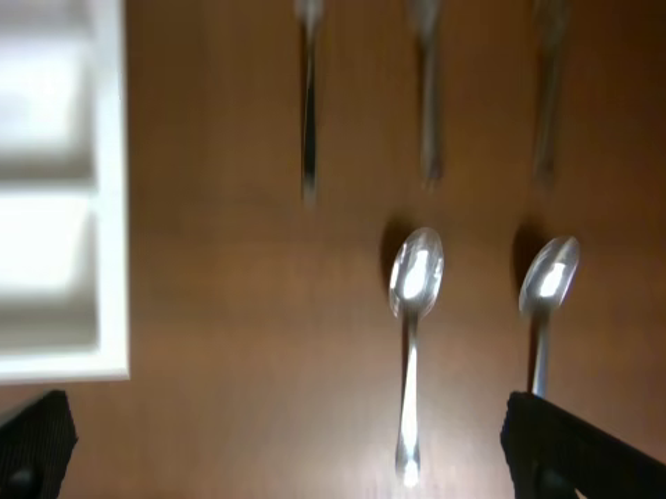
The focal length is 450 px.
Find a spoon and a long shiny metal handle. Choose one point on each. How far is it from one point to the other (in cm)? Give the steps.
Spoon: at (415, 283), depth ~ 34.5 cm
Long shiny metal handle: at (430, 140), depth ~ 36.6 cm
Offset across the image ~ 11.6 cm
Depth offset = 36.6 - 34.5 = 2.1 cm
Distance = sqrt(offset across the image**2 + depth offset**2) = sqrt(11.6**2 + 2.1**2) = 11.8 cm
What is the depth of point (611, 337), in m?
0.384
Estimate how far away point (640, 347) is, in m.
0.388
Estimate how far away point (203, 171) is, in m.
0.342
